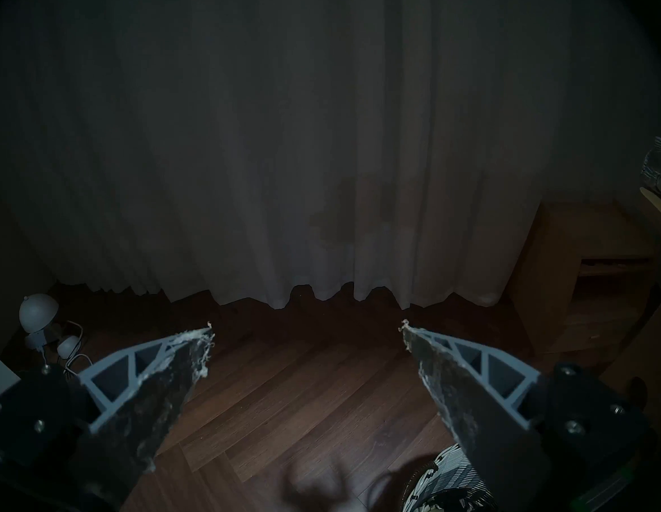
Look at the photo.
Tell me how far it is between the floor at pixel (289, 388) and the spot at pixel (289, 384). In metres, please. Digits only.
0.013
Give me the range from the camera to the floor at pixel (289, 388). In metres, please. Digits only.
0.848
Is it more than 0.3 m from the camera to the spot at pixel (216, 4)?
yes
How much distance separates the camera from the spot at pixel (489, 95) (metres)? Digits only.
0.646
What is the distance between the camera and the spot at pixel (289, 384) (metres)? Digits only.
0.857
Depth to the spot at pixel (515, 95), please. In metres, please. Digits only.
0.641
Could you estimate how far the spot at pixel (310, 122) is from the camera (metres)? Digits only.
0.710
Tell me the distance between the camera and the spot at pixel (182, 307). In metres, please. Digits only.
1.137
